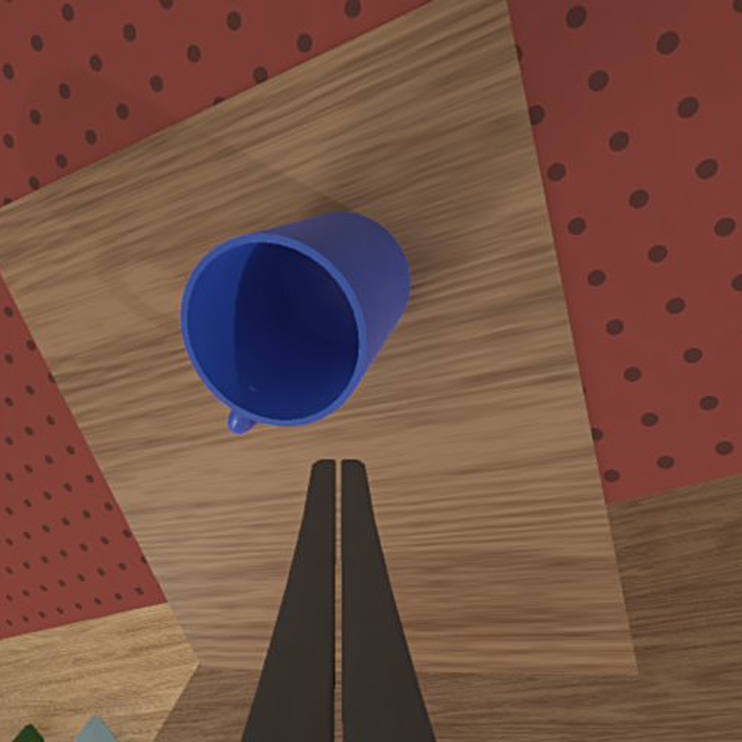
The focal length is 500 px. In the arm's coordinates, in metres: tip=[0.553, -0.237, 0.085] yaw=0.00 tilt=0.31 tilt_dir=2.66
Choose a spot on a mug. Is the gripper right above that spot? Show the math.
Mug: at (292, 316)
Spot straight below the gripper: (425, 300)
Error right in the picture ≈ -0.078 m
Error up in the picture ≈ -0.013 m
Picture right, in the arm's axes = (cos(yaw), sin(yaw)) = (cos(0.00), sin(0.00)) = (1.000, 0.000)
Picture up, in the arm's axes = (-sin(yaw), cos(yaw)) = (0.000, 1.000)
Move = error right × picture right + error up × picture up = -0.078 × (1.000, 0.000) + (-0.013) × (0.000, 1.000) = (-0.078, -0.013) m
New position = tip + move = (0.553, -0.237) + (-0.078, -0.013) = (0.475, -0.250) m
Distance to move = √((-0.078)² + (-0.013)²) = 0.079 m
Lined up (within 0.02 m)? 0.079 ≥ 0.02, so no
